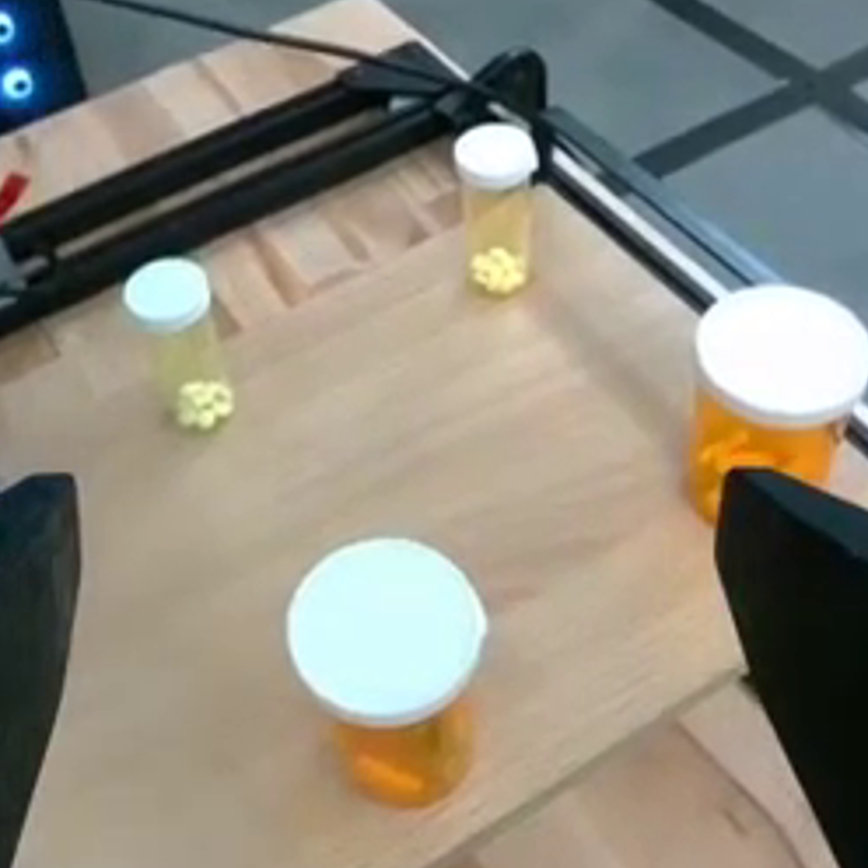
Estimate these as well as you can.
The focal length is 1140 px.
Input: With respect to the image's vertical axis, is the small orange bottle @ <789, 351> displaced down or up from the white cap @ <383, 610>?
Output: up
Input: Against the white cap @ <383, 610>, is the small orange bottle positioned right or left in this shot?
Output: right
Input: Is the white cap @ <383, 610> under 10 cm across? Return a boolean.
Output: true
